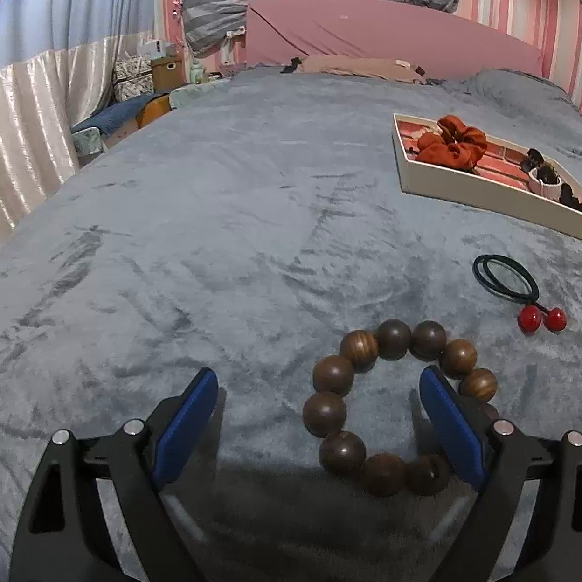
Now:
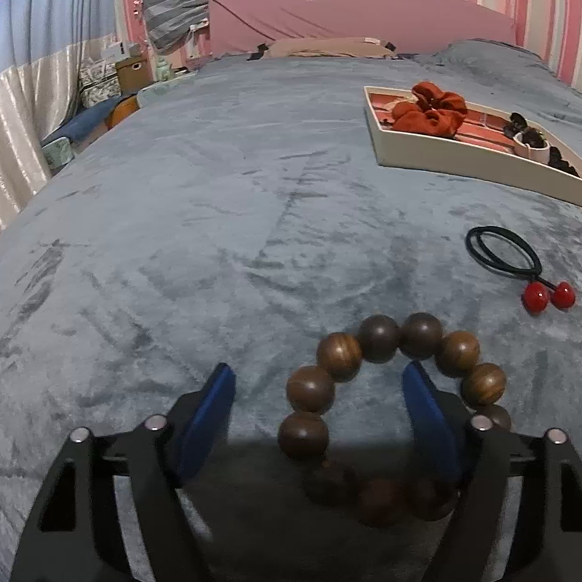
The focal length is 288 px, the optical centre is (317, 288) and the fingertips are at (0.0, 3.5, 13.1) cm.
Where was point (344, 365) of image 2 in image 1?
[364, 356]
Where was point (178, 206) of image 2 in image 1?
[219, 210]
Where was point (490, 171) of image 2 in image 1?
[502, 204]
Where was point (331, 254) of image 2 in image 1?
[356, 267]
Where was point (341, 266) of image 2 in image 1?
[364, 278]
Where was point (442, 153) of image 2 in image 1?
[460, 185]
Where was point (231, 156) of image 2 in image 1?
[267, 170]
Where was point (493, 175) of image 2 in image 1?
[504, 208]
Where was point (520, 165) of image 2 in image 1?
[531, 200]
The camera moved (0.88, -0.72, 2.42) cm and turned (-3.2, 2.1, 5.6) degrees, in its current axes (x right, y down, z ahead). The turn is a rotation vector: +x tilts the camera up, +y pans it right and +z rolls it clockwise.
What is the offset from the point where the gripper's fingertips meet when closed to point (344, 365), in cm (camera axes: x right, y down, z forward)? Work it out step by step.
In image 1: (364, 356)
Lens distortion: small
Without the rotation = (364, 356) rotated by (3.2, -2.1, -5.6) degrees = (358, 335)
Shift in y = 335 - 365 = -30 px
Pixels from centre = 335 - 288 = 47 px
Depth = (focal length * move down - pixels from centre * move ahead) / shift = (288 * (-0.72) - 47 * 2.42) / (-30) = (-207.36 - 113.74) / (-30) = -321.1 / (-30) = 10.7 cm
Right of the camera: about 1.1 cm
Down from the camera: about 3.0 cm
Offset = (right, down, depth) - fingertips = (1.1, 3.0, 10.7) - (0.0, 3.5, 13.1) = (1.1, -0.5, -2.4) cm
Between the fingers? maybe
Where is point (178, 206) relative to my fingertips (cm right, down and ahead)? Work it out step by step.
In image 1: (219, 210)
Lens distortion: too large to triangulate
Estimated depth: about 20.1 cm
Right of the camera: about -10.9 cm
Down from the camera: about -6.4 cm
Offset = (right, down, depth) - fingertips = (-10.9, -6.4, 20.1) - (0.0, 3.5, 13.1) = (-10.9, -9.9, 7.0) cm
Between the fingers? no
